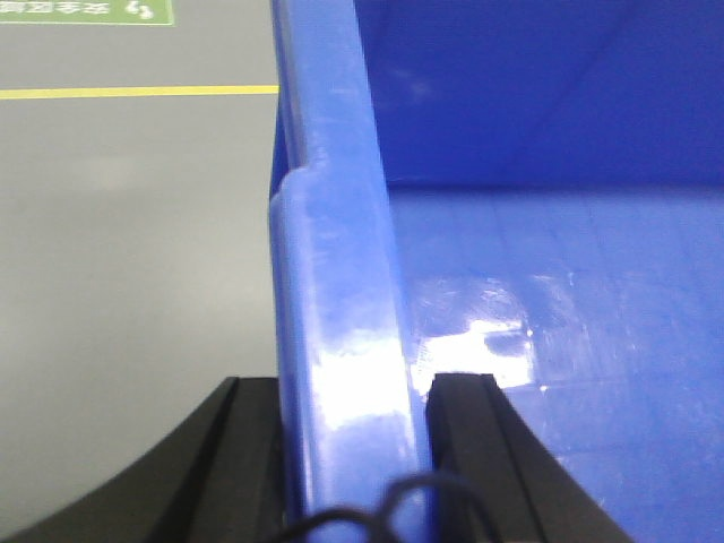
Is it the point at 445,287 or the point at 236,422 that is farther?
the point at 445,287

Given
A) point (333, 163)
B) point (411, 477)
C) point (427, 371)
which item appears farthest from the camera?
point (427, 371)

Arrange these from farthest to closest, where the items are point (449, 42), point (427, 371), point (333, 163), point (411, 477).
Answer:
point (427, 371) → point (449, 42) → point (333, 163) → point (411, 477)

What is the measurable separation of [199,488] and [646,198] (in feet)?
1.523

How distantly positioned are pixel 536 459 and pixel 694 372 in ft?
1.008

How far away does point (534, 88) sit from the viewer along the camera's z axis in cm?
26.5

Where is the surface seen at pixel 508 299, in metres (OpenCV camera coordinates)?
(0.090, 0.029, 0.309)

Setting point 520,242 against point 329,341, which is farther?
point 520,242

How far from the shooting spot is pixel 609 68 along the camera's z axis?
260mm

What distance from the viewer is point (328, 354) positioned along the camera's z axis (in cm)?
8.8

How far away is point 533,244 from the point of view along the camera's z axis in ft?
1.113

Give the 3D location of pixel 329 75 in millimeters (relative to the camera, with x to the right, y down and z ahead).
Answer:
(-3, -34, 110)

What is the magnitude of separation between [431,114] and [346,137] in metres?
0.174

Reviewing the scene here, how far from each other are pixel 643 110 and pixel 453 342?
15.6cm

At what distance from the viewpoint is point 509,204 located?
373 millimetres

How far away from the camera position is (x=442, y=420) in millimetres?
89

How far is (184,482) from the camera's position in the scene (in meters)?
0.074

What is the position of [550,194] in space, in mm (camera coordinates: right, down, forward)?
(146, -38, 399)

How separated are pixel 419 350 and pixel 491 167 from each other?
126 millimetres

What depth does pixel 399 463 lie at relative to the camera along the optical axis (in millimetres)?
80

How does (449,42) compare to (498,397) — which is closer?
(498,397)

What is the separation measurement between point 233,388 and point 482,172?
11.08 inches

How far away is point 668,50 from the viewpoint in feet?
0.826
